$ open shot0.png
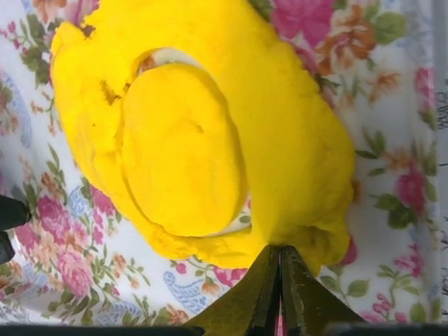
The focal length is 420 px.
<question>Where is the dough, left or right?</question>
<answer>right</answer>
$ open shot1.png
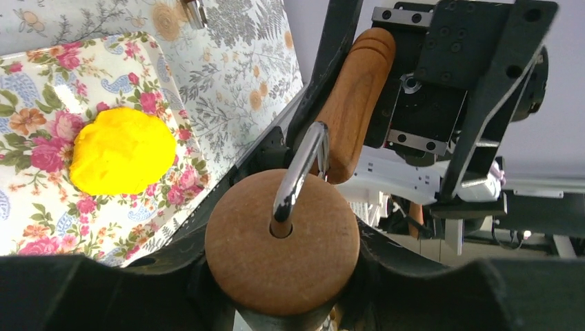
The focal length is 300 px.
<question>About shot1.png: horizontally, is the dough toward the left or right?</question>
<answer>left</answer>
